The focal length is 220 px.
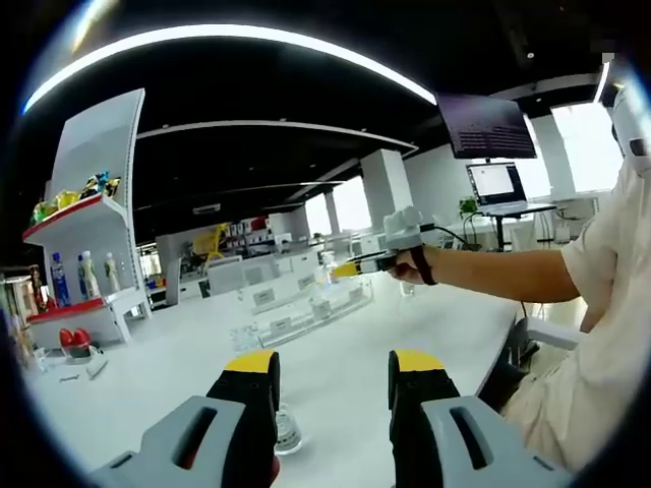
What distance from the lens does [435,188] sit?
478.0cm

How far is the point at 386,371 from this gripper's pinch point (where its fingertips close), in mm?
206

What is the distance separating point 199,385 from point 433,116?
472.6 cm

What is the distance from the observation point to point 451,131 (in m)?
0.743

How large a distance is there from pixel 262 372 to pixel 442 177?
18.167ft

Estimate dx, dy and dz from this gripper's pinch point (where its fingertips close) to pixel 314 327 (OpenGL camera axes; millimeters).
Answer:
(-37, -132, -340)

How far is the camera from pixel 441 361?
24.7 cm

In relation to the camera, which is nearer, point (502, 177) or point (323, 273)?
point (323, 273)

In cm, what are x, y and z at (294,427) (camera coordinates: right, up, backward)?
(-3.6, -17.3, -15.1)

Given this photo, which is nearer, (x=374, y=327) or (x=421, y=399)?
(x=421, y=399)

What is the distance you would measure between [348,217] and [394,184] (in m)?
1.658

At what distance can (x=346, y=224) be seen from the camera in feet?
18.681

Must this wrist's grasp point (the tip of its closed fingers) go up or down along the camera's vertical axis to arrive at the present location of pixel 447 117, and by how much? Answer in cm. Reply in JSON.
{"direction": "up", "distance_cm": 63.8}

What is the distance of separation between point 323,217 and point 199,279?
13.296ft

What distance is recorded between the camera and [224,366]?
0.334 m

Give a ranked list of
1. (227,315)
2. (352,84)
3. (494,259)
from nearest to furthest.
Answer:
(494,259) < (227,315) < (352,84)

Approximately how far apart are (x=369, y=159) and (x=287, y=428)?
510.3 centimetres

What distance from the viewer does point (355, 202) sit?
18.037 ft

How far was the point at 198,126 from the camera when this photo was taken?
207.3 centimetres

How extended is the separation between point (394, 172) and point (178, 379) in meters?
4.902

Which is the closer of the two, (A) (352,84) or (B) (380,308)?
(B) (380,308)

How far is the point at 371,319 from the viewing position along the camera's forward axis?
18.08 inches

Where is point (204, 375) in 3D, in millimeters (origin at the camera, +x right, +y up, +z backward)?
(-237, -239, -297)

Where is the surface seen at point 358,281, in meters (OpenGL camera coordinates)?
(0.073, -0.093, -0.590)

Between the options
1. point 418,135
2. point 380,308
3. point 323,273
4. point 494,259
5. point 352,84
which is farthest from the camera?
point 418,135

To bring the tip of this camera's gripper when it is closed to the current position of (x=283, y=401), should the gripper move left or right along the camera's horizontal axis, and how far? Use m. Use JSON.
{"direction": "left", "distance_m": 0.064}

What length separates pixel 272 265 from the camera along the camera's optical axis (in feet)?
4.327
